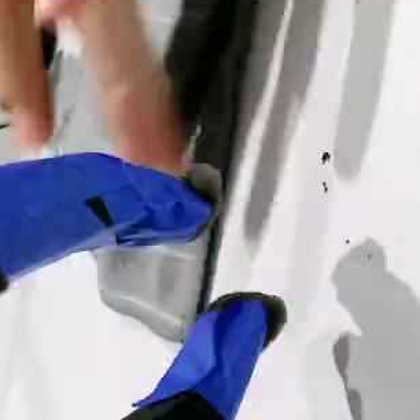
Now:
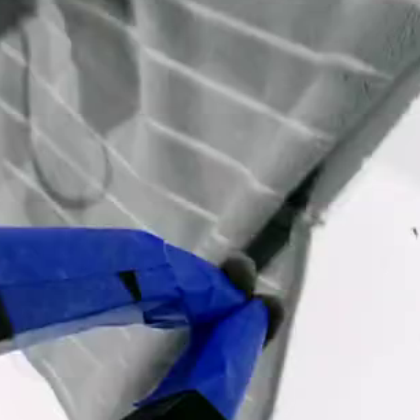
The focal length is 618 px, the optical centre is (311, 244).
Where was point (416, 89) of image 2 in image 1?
out of view
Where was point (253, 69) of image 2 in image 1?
out of view
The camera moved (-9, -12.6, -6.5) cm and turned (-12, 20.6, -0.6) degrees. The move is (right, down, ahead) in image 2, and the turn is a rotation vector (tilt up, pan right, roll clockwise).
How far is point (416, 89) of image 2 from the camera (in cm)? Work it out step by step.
In image 1: out of view, so can't triangulate
Depth ≈ 20.9 cm
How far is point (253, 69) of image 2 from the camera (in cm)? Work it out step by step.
In image 1: out of view, so can't triangulate
Depth ≈ 23.7 cm
